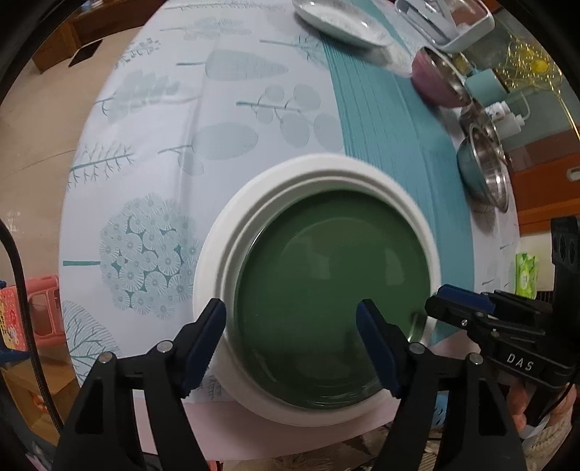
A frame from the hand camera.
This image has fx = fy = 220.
Is the purple bowl at <439, 83> in front of the green plate at <334, 300>, as seen from the camera? Reply YES or NO.

NO

From this vantage point, how far off is the desk at <225, 94>? Answer in m. Roughly is fine. Answer in a sentence.

The desk at <225, 94> has a depth from the camera of 0.16m.

The white plate at <225, 253> to the purple bowl at <439, 83>, how far? Answer in m. Roughly is fine. Answer in a sentence.

The straight-line distance between the white plate at <225, 253> and the purple bowl at <439, 83> is 0.36m.

